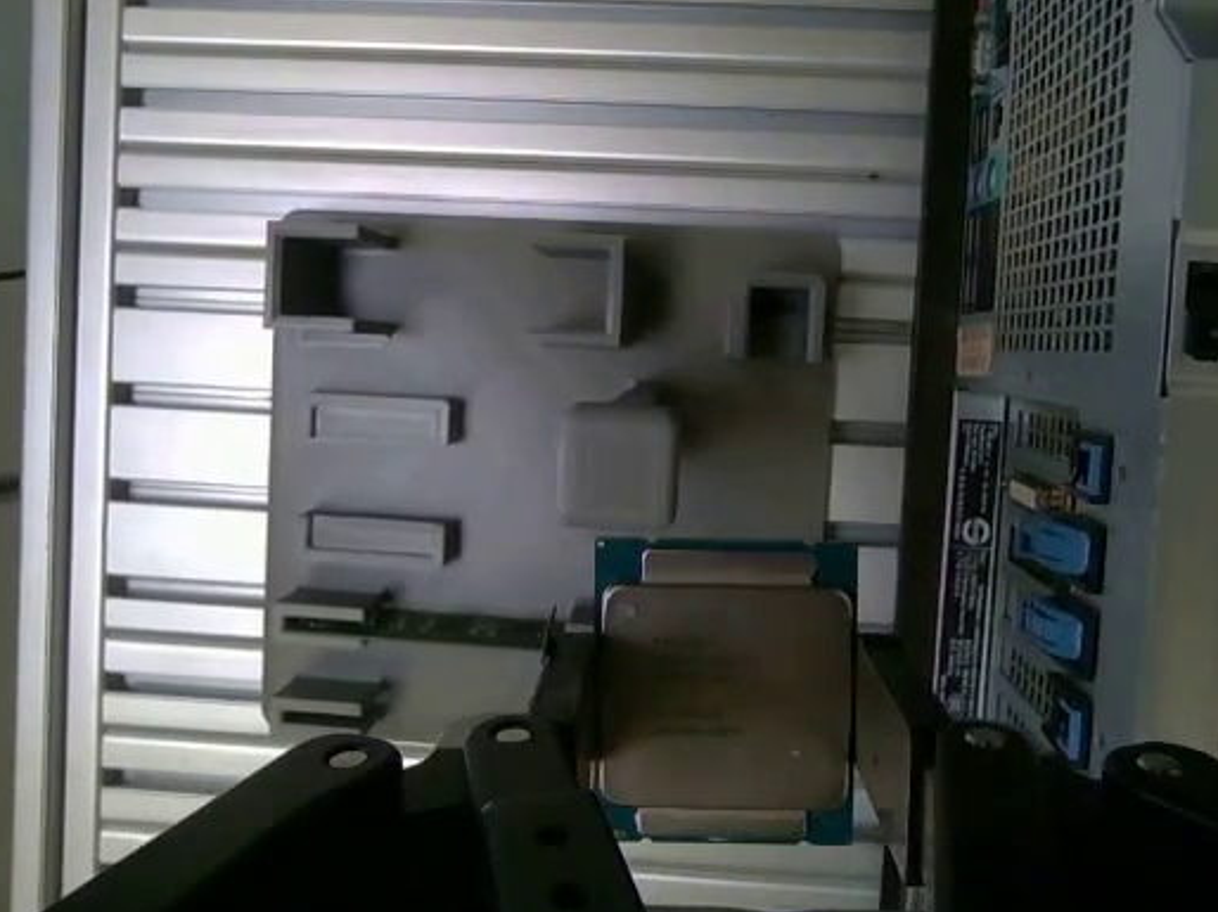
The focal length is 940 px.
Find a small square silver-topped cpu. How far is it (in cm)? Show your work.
Position in the image: (723, 678)
Edges: (726, 586), (726, 808)
Size in pixels = 808 - 586 = 222 px
Real size: about 3.8 cm
Distance = focal length * real size / size in pixels = 940 * 3.8 / 222 = 16.1 cm
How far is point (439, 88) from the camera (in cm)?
36.6
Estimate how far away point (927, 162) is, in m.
0.341
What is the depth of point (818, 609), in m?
0.158
